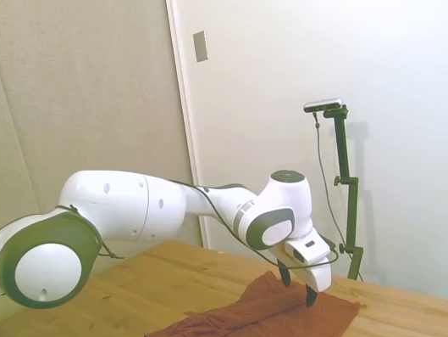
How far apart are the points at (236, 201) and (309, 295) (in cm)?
29.4
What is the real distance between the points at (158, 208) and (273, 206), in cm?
24.3
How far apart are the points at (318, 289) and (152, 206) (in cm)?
41.6
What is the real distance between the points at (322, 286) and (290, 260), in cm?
9.9
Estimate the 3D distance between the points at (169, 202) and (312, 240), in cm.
34.9
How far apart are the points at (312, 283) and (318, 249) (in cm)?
8.4
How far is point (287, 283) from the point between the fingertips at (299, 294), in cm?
4.1
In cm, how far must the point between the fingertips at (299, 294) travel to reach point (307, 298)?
5.9
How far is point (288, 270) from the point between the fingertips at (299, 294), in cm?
6.5
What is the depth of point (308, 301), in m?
0.788
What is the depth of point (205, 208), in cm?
68.4
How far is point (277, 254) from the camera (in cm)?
82.5
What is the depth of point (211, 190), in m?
0.691
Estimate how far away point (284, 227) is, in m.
0.639
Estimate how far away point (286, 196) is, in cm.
64.3
